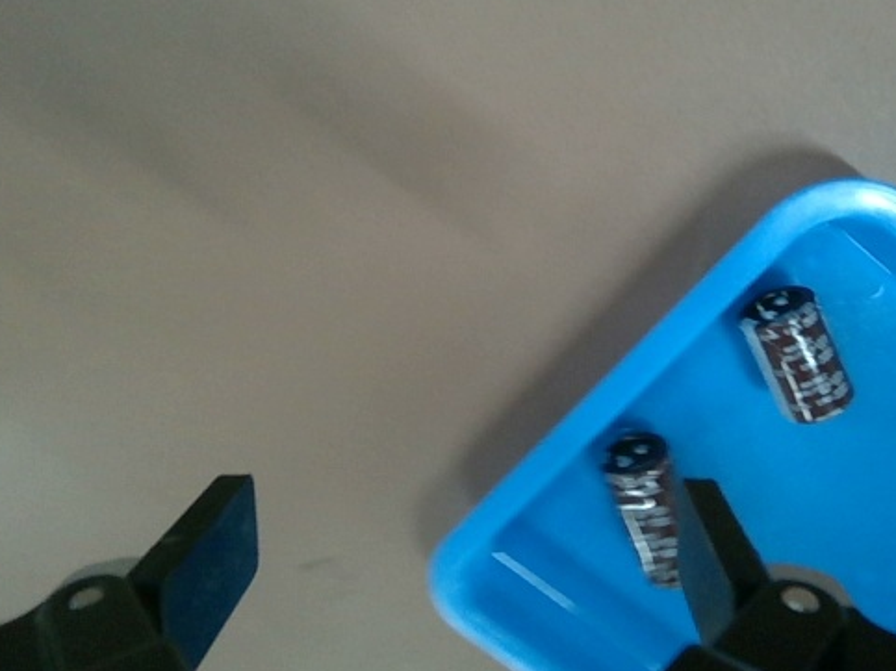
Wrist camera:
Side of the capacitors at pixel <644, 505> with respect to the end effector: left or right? right
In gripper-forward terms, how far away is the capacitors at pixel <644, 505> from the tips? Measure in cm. 12.8 cm
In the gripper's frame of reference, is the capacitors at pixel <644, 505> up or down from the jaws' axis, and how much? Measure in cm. down: 5.7 cm
